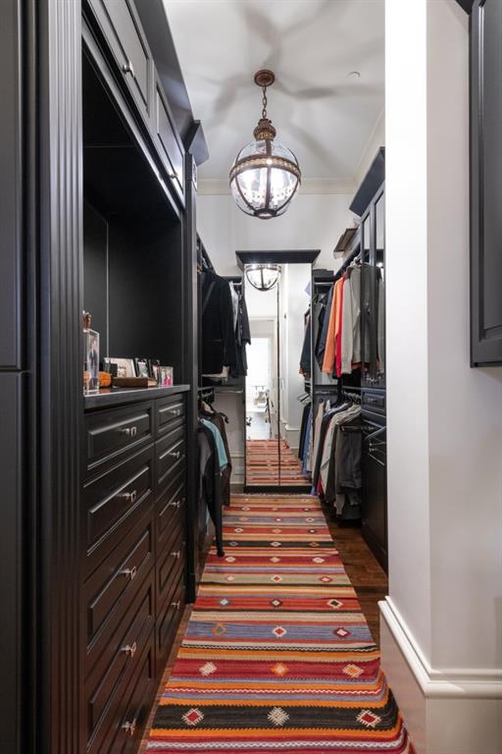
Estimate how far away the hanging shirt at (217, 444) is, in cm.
222.5
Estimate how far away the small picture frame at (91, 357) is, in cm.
95.3
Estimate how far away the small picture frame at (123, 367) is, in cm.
148.7
